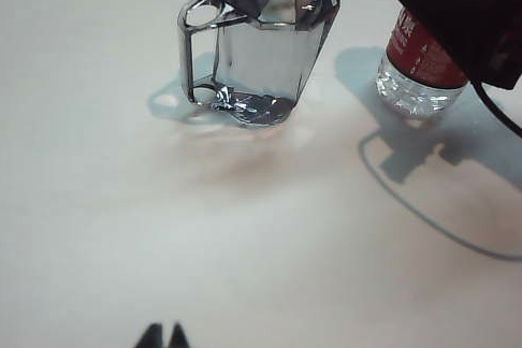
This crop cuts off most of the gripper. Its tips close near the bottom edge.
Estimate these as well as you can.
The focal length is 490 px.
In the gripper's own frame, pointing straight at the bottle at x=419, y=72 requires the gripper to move down.
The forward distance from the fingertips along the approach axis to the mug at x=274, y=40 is 238 millimetres.
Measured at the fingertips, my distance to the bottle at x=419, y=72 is 328 millimetres.
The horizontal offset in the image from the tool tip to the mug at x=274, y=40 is 46 millimetres to the right.
